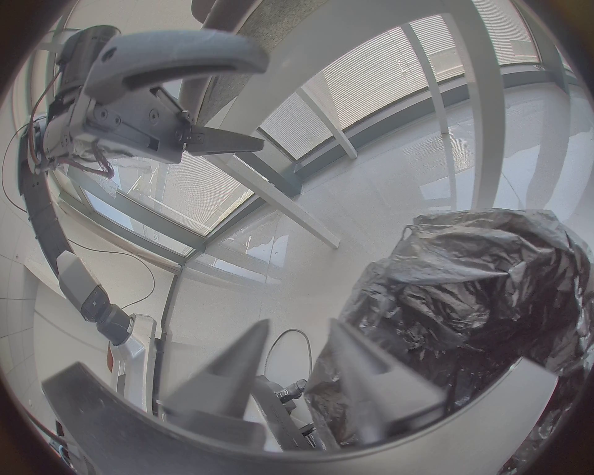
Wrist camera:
From where this photo was taken, how far away is the surface at (x=160, y=306)?
Depth: 2.171 m.
distance camera the surface at (x=290, y=107)
About 0.526 m from the camera.
What's the distance to the surface at (x=385, y=128) from the camera position?
Depth: 0.463 m.
Is the surface at (x=367, y=199) or is the surface at (x=153, y=306) the farther one from the camera?
The surface at (x=153, y=306) is farther.
